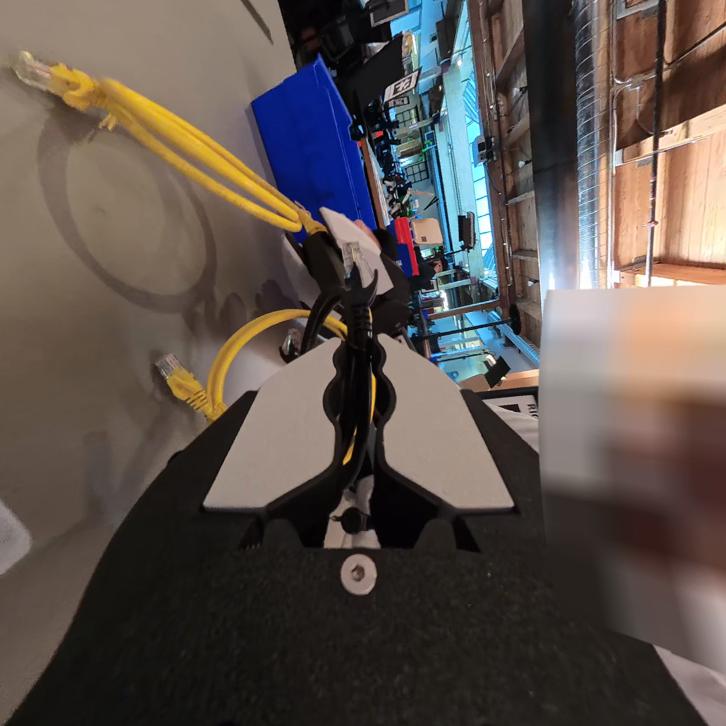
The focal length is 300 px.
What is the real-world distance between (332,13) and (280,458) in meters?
4.046

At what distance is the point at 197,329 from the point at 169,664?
0.222 meters

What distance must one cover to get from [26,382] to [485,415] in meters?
0.181

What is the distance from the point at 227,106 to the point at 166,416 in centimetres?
34.9

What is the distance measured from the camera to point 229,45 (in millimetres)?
367

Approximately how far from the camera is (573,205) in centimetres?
366.8

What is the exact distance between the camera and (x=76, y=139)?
0.552 feet

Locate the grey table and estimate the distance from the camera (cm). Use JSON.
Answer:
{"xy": [118, 235], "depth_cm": 18.1}

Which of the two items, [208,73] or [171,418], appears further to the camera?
[208,73]

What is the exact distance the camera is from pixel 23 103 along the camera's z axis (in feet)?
0.481

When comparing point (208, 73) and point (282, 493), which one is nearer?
point (282, 493)

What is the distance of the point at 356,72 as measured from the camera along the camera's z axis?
176.0 centimetres

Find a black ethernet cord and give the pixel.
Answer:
(359, 326)

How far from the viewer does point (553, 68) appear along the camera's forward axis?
324.0 cm

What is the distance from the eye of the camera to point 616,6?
2761 millimetres

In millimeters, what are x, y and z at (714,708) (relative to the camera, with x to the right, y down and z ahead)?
(273, 268, 237)

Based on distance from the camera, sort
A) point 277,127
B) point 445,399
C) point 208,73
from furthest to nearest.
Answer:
point 277,127 > point 208,73 > point 445,399

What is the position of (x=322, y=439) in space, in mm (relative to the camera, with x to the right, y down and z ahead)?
(-10, 19, 77)

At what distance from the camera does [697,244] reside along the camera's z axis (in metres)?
2.951
